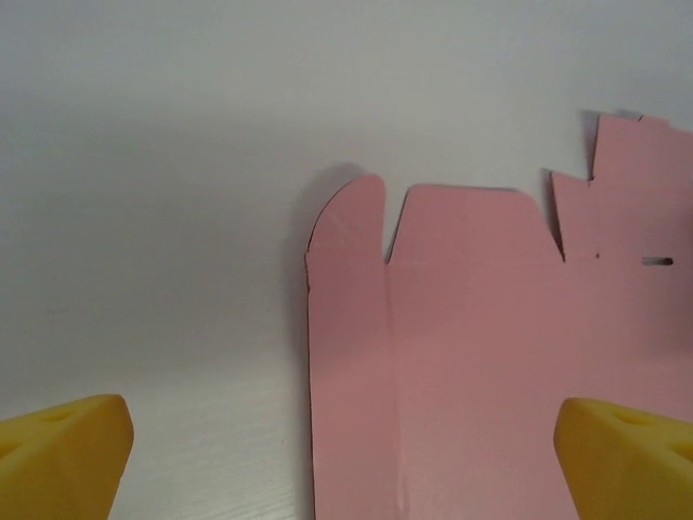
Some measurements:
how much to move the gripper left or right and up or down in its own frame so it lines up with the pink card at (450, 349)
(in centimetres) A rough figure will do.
right: 5 cm and down: 5 cm
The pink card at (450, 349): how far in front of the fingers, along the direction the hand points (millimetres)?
approx. 87 mm
